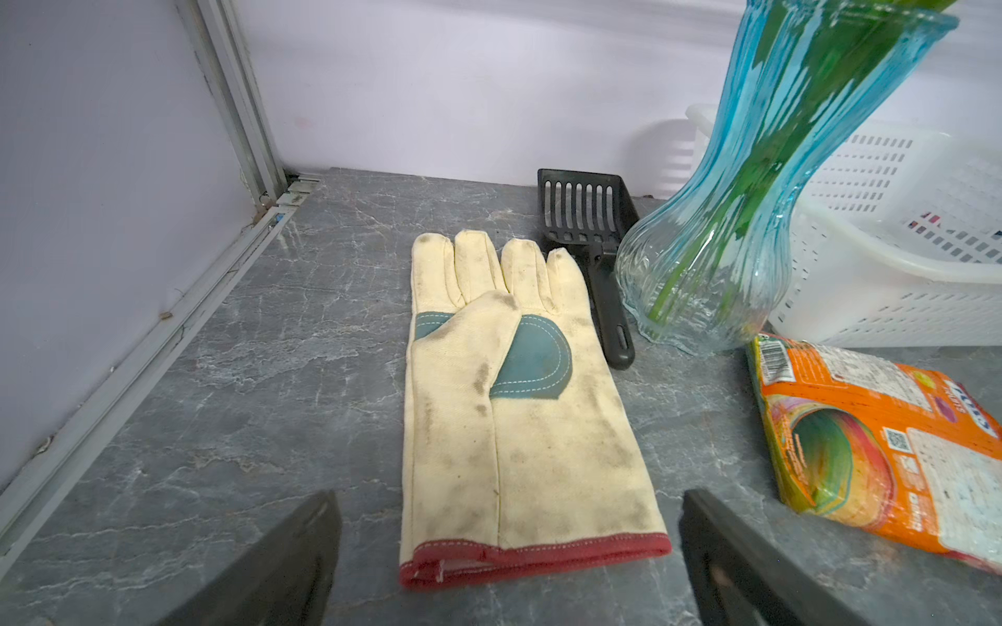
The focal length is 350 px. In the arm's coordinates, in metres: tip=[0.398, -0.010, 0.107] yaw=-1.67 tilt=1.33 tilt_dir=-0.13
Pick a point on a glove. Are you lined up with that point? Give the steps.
Glove: at (530, 492)
Going straight down, the gripper lands at: (486, 598)
Gap right in the image ≈ 0.021 m
Gap up in the image ≈ 0.039 m
Image right, in the arm's axes = (cos(yaw), sin(yaw)) = (cos(-1.67), sin(-1.67)) = (-0.099, -0.995)
Image up, in the arm's axes = (-sin(yaw), cos(yaw)) = (0.995, -0.099)
Move = gap right × image right + gap up × image up = 0.021 × (-0.099, -0.995) + 0.039 × (0.995, -0.099) = (0.037, -0.025) m
Goal = tip + move = (0.398, -0.010) + (0.037, -0.025) = (0.435, -0.035) m
Length of the move = √(0.037² + (-0.025)²) = 0.045 m
Lined up (within 0.02 m)? 0.045 ≥ 0.02, so no
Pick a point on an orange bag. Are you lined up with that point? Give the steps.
Orange bag: at (885, 446)
Going straight down, the gripper lands at: (486, 598)
Gap right in the image ≈ 0.224 m
Gap up in the image ≈ 0.061 m
Image right, in the arm's axes = (cos(yaw), sin(yaw)) = (cos(-1.67), sin(-1.67)) = (-0.099, -0.995)
Image up, in the arm's axes = (-sin(yaw), cos(yaw)) = (0.995, -0.099)
Move = gap right × image right + gap up × image up = 0.224 × (-0.099, -0.995) + 0.061 × (0.995, -0.099) = (0.039, -0.229) m
Goal = tip + move = (0.398, -0.010) + (0.039, -0.229) = (0.437, -0.239) m
Length of the move = √(0.039² + (-0.229)²) = 0.232 m
Lined up (within 0.02 m)? 0.232 ≥ 0.02, so no
